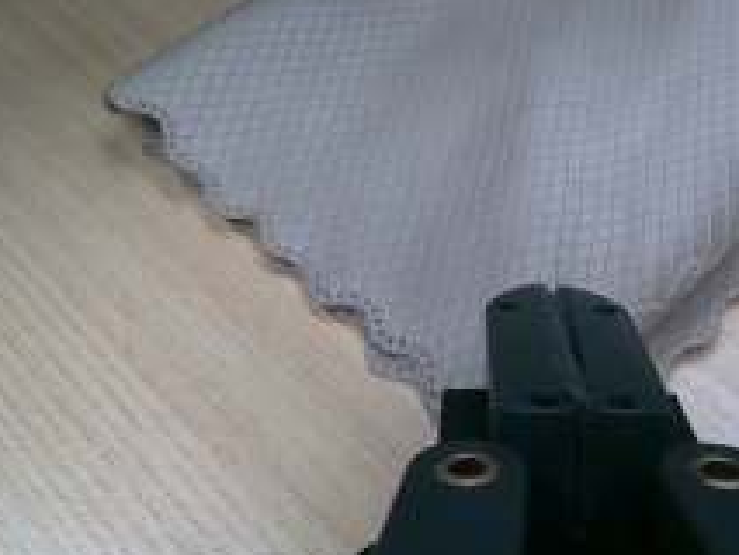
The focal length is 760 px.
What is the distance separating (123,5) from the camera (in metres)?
0.19

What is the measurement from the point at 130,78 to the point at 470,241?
82 mm

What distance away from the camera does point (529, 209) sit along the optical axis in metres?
0.14

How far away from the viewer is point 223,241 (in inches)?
5.71

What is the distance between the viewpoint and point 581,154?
0.464 feet

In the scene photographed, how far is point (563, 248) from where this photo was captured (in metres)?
0.13

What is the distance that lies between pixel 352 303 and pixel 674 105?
75 millimetres

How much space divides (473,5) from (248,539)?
0.403ft

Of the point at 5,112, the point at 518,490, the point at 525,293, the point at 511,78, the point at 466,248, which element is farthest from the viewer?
the point at 5,112

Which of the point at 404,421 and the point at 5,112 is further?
the point at 5,112

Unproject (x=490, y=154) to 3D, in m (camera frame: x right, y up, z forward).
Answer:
(0.024, 0.024, 0.145)

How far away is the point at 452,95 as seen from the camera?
157 millimetres

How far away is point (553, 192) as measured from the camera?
0.451 feet

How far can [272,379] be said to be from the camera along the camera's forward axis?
0.13 m

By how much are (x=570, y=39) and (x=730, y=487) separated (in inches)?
4.69

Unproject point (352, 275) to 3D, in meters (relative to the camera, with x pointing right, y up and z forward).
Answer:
(-0.002, 0.000, 0.135)

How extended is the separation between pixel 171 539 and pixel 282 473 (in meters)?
0.02

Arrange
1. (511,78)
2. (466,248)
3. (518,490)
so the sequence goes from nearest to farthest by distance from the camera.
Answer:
(518,490)
(466,248)
(511,78)

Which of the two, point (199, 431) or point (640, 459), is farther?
point (199, 431)

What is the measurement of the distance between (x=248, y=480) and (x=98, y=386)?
3.2 cm

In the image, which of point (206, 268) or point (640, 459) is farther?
point (206, 268)

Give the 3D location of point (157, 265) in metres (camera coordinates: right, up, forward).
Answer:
(-0.037, 0.002, 0.144)

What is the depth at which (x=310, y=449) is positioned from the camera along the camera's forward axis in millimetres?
117
